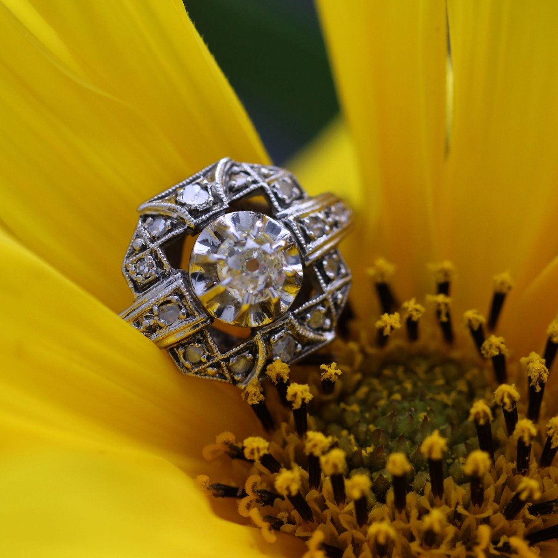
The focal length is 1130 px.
For this image, determine the depth of the diamond ring at (237,270).
=> 6.3 centimetres
Give me the direct distance from the spot at (309,58) to the spot at (75,341).
=> 4.2 centimetres
How far is the diamond setting at (246,269) from me, looking through this camera?
=> 6.3 centimetres
Of the dark stamen at (495,309) and the spot at (309,58), which sits deeper in the scene?
=> the spot at (309,58)
Say the depth of the spot at (23,116).
=> 6.2 centimetres
How much distance separates the camera from the spot at (75,341)?
=> 5.7 centimetres
Depth reading at the spot at (236,236)?
=> 6.3 centimetres
The dark stamen at (495,309) from the diamond ring at (237,270), distance?
=> 1.8 centimetres
